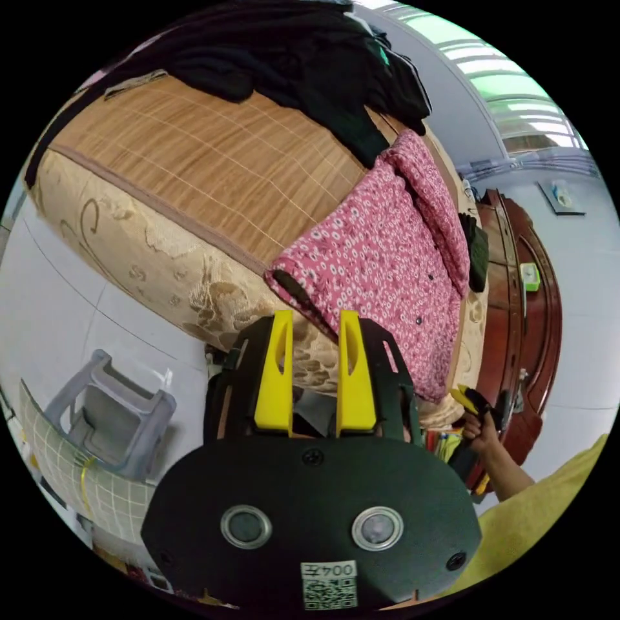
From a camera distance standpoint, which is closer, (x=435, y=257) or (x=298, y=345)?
(x=298, y=345)

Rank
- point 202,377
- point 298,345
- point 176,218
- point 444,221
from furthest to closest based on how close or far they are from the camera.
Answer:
point 202,377 > point 444,221 > point 298,345 > point 176,218

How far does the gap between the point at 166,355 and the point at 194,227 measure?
43.16 inches

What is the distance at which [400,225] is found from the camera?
48.5 centimetres

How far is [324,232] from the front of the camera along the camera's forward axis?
1.026 feet

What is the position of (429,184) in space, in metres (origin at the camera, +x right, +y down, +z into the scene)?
(0.427, -0.487, 0.478)

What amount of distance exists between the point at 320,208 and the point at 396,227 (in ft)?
0.843

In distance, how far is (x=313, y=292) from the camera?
27.8 centimetres

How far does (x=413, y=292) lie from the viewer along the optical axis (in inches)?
20.38

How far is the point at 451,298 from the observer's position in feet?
2.488

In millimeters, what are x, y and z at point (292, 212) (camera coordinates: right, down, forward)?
(-42, -209, 328)

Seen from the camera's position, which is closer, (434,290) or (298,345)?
(298,345)

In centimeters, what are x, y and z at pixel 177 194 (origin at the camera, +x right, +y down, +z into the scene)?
(-22.5, -20.3, 20.9)

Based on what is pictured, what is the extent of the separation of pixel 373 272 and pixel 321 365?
0.802 feet

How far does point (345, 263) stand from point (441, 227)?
571 mm

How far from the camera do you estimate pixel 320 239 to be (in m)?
0.301

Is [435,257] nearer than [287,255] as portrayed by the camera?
No

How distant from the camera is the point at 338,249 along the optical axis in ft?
1.046

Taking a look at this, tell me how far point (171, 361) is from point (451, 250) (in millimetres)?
1657

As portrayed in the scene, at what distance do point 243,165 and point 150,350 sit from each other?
1199 millimetres

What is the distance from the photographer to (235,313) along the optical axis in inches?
12.25

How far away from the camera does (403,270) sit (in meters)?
0.486

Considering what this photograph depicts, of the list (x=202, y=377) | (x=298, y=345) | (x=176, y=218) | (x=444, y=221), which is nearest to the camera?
(x=176, y=218)
